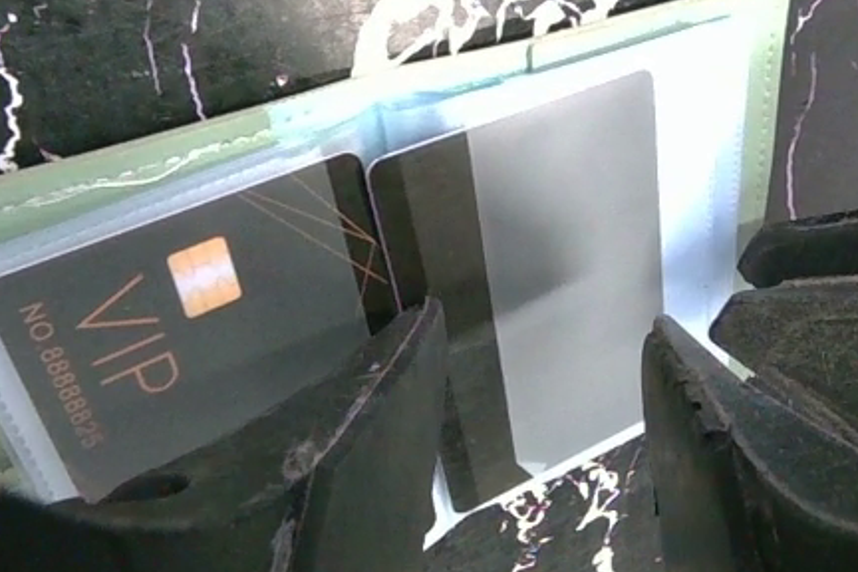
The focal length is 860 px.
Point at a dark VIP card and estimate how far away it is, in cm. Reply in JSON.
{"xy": [183, 320], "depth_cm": 13.0}
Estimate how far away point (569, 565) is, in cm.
22.4
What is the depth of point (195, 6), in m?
0.119
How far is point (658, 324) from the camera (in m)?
0.138
